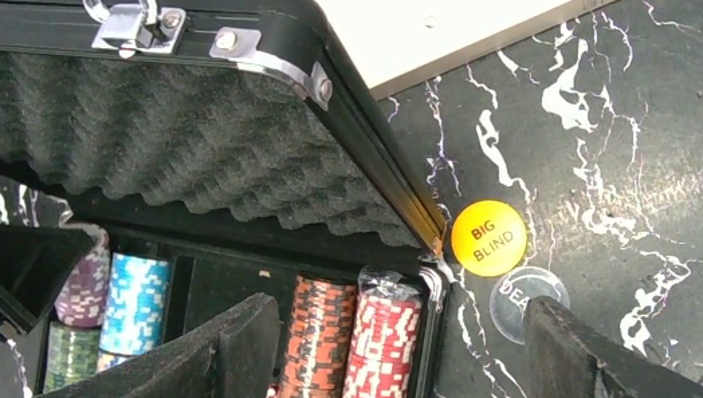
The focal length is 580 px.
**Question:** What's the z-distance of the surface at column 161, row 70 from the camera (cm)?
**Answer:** The depth is 22.9 cm.

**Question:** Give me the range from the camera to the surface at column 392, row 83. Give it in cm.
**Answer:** Roughly 39.1 cm from the viewpoint.

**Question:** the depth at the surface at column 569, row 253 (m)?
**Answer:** The surface at column 569, row 253 sits about 0.347 m away.

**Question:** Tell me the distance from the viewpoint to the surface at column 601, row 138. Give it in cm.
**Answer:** It's 34.7 cm away.

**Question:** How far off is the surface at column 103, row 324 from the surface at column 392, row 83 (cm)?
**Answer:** My estimate is 25.9 cm.

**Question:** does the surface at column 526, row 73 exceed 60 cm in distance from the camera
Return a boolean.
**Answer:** False

